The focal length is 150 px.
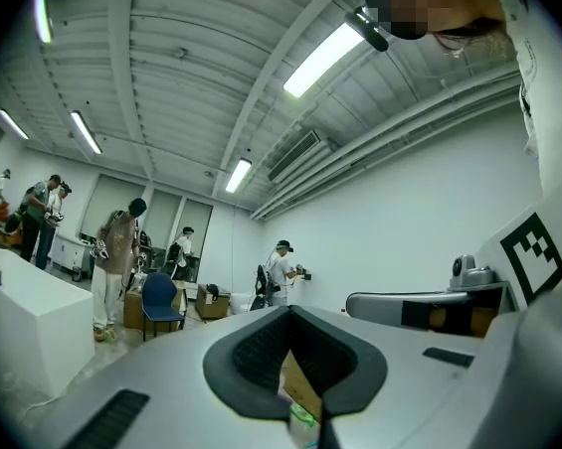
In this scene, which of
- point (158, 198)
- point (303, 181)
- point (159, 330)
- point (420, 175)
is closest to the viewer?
point (420, 175)

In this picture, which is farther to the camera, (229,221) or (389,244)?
(229,221)

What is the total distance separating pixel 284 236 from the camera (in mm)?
3354

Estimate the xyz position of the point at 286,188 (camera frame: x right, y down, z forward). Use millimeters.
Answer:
(108, -677, 2773)

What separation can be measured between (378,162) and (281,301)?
7.643 ft

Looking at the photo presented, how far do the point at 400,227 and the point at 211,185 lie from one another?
13.042 feet

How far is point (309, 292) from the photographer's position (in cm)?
227.3

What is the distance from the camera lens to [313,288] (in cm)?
222.1

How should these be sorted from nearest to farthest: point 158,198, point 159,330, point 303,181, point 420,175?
point 420,175 < point 159,330 < point 303,181 < point 158,198

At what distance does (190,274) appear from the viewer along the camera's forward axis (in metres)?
3.41

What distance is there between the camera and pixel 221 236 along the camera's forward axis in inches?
156.07

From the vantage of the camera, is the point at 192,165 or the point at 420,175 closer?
the point at 420,175

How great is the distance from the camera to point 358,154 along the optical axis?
1703 mm

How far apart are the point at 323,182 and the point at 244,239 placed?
273.9 centimetres

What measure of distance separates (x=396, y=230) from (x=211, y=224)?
4020mm

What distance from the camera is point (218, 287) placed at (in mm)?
2923

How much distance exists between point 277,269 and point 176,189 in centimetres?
354.5

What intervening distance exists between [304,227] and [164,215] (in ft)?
11.65

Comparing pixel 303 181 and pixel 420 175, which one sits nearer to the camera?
pixel 420 175

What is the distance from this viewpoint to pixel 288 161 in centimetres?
225.0

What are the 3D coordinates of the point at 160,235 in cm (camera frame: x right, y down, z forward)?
(-305.2, 25.7, 328.4)

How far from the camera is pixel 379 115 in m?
1.44

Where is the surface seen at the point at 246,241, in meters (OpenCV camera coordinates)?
(-1.003, 0.496, 4.275)
